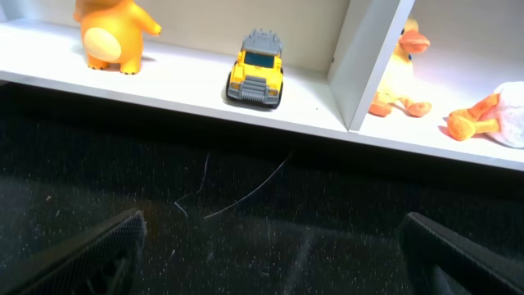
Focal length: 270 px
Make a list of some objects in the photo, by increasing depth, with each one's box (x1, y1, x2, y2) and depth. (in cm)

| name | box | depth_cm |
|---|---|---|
| yellow toy truck | [226, 30, 283, 109] | 28.2 |
| orange toy figure | [74, 0, 161, 75] | 29.6 |
| orange toy figure | [448, 82, 524, 148] | 30.8 |
| yellow duck plush toy | [368, 19, 431, 117] | 33.9 |

